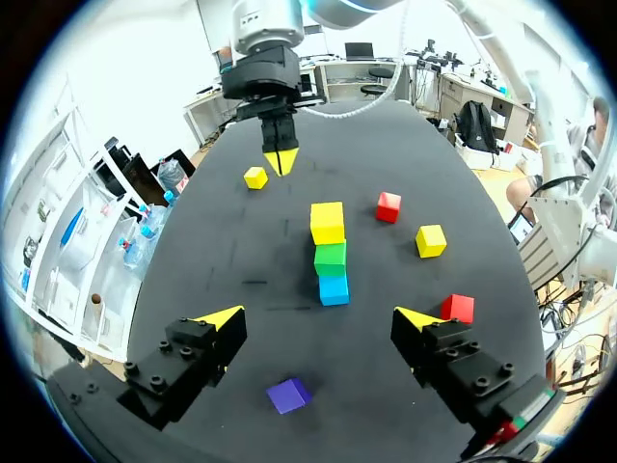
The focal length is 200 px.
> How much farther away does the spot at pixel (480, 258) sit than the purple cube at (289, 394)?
Around 7.4 cm.
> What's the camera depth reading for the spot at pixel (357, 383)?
Around 16.9 cm.
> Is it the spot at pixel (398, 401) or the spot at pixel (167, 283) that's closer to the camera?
The spot at pixel (398, 401).
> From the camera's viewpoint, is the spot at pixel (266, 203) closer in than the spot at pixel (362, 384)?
No.
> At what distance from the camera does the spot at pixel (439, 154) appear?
Around 36.8 cm.
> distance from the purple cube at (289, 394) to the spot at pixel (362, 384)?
Around 7.7 cm.
